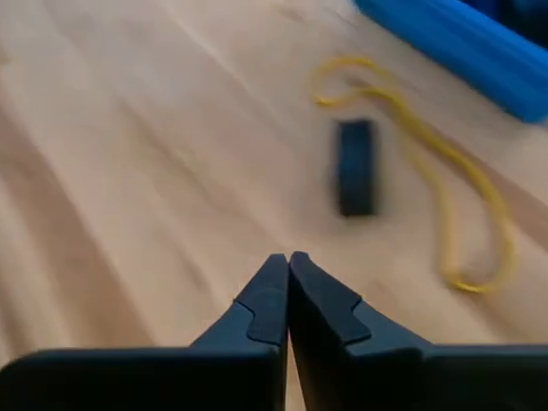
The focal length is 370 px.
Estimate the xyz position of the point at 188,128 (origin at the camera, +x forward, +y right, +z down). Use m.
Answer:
(0.235, -0.055, -0.049)

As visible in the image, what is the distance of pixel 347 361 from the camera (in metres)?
0.057

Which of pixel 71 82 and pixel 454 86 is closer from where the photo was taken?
pixel 454 86

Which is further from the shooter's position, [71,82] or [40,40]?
[40,40]

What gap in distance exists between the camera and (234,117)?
9.02 inches

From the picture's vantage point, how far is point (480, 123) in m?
0.193

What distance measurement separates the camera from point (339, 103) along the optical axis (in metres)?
0.214

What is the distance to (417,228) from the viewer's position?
187 millimetres

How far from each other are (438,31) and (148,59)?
0.613ft

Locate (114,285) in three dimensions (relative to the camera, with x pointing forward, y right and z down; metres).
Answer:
(0.219, -0.097, 0.049)

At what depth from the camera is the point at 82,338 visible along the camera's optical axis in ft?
0.707

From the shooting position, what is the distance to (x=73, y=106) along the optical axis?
0.873 ft

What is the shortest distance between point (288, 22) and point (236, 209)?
0.413 feet

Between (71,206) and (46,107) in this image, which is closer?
(71,206)

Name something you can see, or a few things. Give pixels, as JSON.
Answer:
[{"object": "black band", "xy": [356, 167]}, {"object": "yellow band", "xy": [453, 182]}]

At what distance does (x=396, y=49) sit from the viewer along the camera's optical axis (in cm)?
21.4

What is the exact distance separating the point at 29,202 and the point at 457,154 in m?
0.274

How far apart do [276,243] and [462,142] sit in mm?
108
